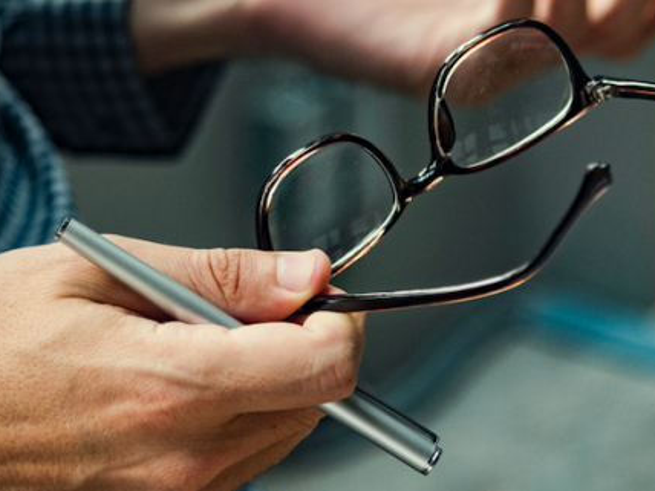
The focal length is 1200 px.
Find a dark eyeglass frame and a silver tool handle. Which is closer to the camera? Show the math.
Dark eyeglass frame: pixel (449, 167), depth ≈ 37.6 cm
Silver tool handle: pixel (207, 314), depth ≈ 30.3 cm
Compare the depths: 30.3 < 37.6
Closer to the camera: silver tool handle
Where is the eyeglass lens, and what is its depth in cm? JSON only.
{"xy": [505, 95], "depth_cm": 39.7}
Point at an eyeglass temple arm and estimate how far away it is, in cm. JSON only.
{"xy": [482, 286], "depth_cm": 32.0}
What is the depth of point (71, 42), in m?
0.539
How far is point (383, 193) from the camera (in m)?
0.360
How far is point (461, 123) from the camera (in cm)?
38.3
